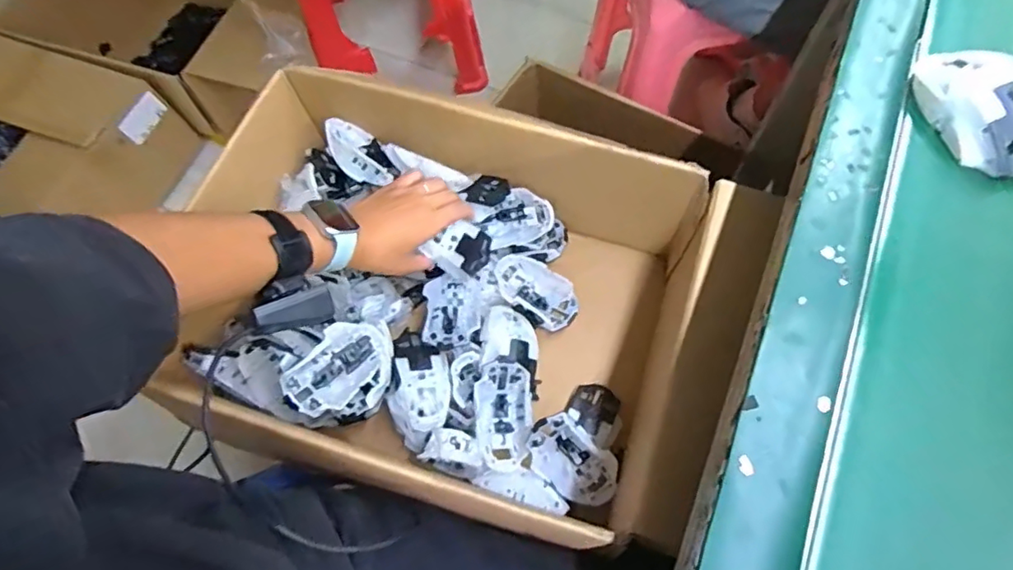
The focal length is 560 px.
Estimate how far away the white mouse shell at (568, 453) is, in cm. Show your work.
Opposite edges: (533, 428), (613, 497)
Real size ≈ 11.6 cm
Size in the image = sqrt((613 - 533)^2 + (497 - 428)^2) = 106 px
Depth = focal length * real size / size in the image = 560 * 11.6 / 106 = 61.3 cm
